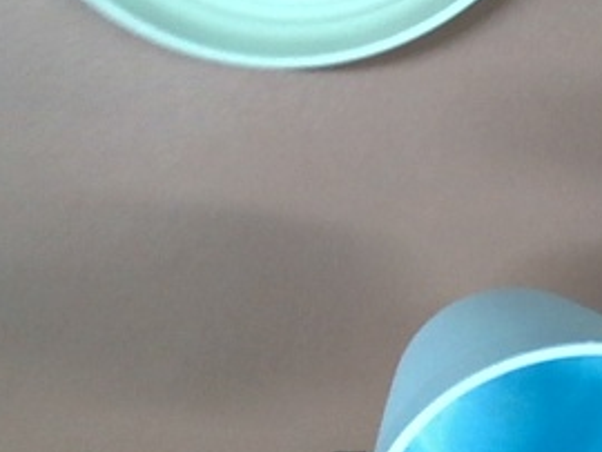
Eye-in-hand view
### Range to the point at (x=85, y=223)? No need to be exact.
0.33 metres

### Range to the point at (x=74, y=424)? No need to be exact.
0.34 metres

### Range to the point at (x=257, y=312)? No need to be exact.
0.32 metres

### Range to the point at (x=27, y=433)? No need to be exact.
0.35 metres

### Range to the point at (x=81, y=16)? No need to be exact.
0.31 metres

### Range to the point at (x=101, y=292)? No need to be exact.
0.33 metres

